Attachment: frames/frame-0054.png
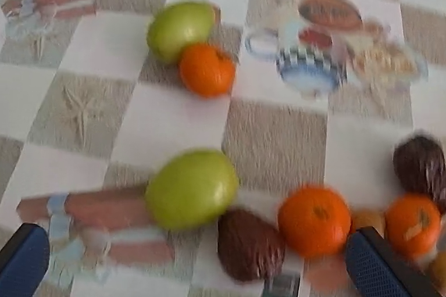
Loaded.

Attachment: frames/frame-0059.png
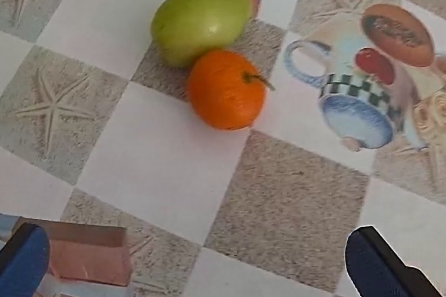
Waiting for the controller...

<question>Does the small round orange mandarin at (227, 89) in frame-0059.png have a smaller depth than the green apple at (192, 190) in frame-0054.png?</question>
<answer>Yep.</answer>
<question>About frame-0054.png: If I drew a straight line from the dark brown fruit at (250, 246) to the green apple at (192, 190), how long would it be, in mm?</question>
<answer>Around 39 mm.</answer>
